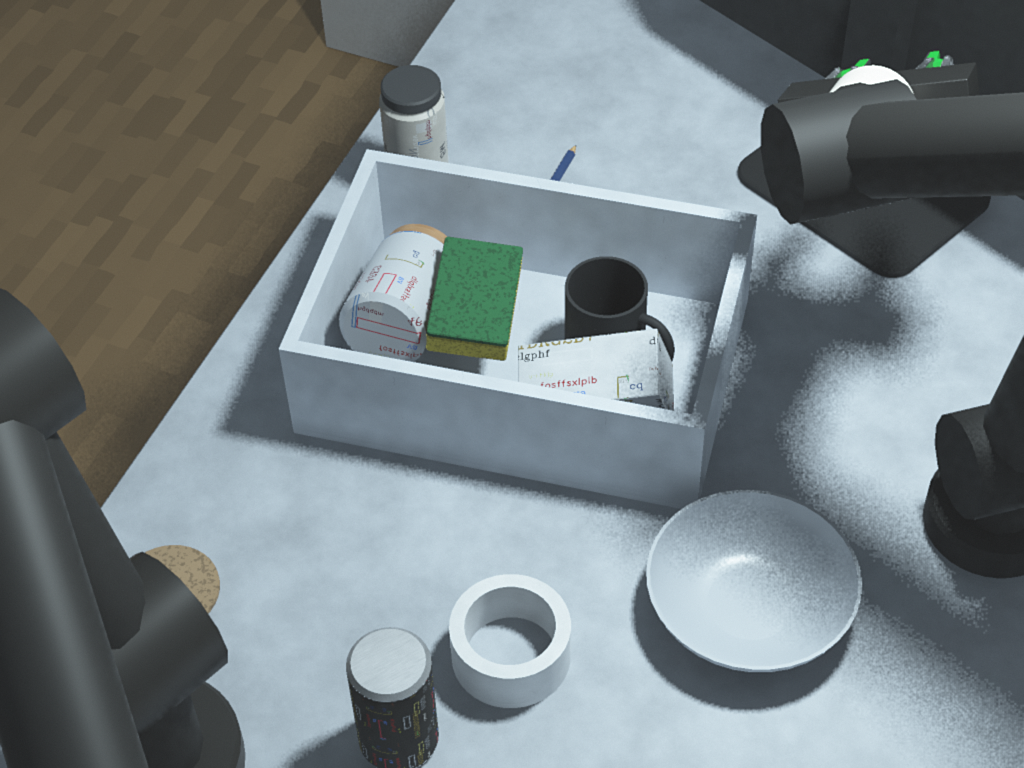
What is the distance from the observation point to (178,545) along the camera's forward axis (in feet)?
5.444

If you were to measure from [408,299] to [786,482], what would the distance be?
379 mm

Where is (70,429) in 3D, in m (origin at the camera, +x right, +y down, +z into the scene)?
(-0.658, 0.068, 2.795)

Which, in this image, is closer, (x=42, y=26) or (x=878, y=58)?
(x=878, y=58)

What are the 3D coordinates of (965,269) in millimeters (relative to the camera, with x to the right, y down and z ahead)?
(448, -113, 1854)

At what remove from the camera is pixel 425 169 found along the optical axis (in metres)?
1.789

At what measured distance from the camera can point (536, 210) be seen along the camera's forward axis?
70.58 inches

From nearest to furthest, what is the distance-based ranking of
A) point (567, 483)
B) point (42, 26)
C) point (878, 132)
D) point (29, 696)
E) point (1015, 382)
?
point (29, 696) → point (878, 132) → point (1015, 382) → point (567, 483) → point (42, 26)

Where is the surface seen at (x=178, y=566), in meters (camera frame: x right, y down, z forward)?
(-0.293, 0.160, 1.645)

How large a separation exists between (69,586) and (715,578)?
62.1 cm

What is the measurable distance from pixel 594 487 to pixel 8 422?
2.006 feet

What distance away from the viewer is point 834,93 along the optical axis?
4.593 ft

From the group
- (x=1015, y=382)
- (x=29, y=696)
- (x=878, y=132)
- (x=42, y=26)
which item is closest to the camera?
(x=29, y=696)

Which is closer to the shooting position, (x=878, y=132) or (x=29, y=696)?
(x=29, y=696)

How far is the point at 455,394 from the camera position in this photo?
5.361 ft

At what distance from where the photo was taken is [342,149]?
316.4 cm

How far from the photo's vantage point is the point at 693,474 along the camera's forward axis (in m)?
1.635

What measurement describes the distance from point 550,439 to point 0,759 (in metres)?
0.533

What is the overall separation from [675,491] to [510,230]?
32.8cm

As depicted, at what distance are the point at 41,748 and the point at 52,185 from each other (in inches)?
82.05

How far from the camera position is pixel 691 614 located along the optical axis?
5.249 ft

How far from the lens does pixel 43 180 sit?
10.276 feet
